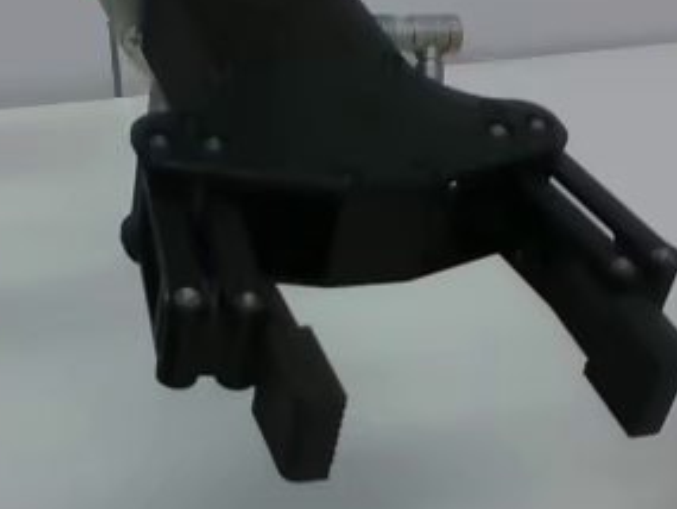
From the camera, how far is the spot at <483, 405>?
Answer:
519 millimeters.
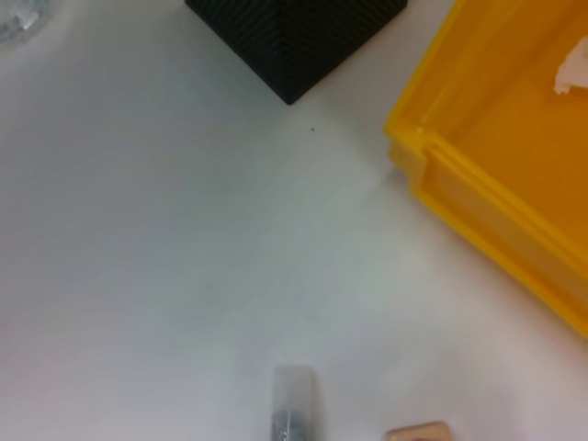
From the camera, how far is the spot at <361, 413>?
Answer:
206 millimeters.
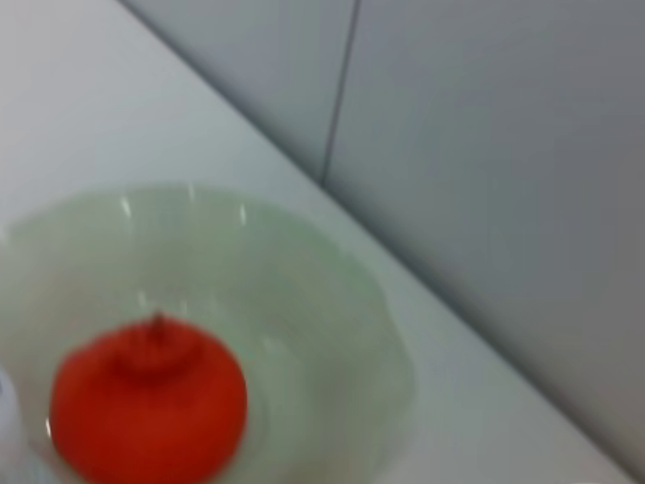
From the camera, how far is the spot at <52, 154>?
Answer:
566 millimeters.
